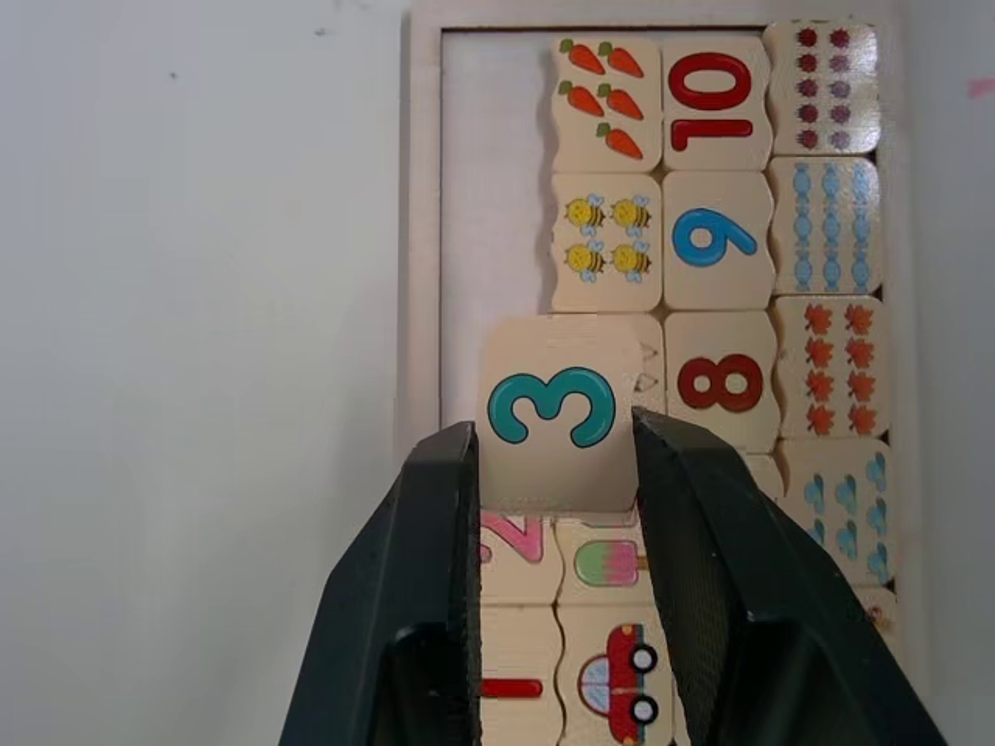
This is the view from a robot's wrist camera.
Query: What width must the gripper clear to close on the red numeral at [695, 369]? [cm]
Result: That'd be about 1.1 centimeters.
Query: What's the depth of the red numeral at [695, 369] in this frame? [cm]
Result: Roughly 15.4 centimeters from the viewpoint.
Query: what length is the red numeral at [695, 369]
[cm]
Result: around 2.1 centimeters
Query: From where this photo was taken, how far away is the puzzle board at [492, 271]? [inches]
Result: 6.2 inches.
